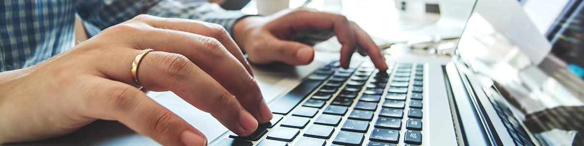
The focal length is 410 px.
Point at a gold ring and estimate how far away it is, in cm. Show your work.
Pixel: (138, 63)
Opposite edges: (134, 81), (144, 49)
Apparent span = sqrt((144 - 134)**2 + (81 - 49)**2) = 34 px
Real span ~ 2.2 cm
Distance = focal length * real span / apparent span = 410 * 2.2 / 34 = 26.5 cm
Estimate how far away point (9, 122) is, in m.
0.261
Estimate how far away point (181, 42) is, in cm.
30.4
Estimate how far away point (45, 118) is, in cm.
26.2
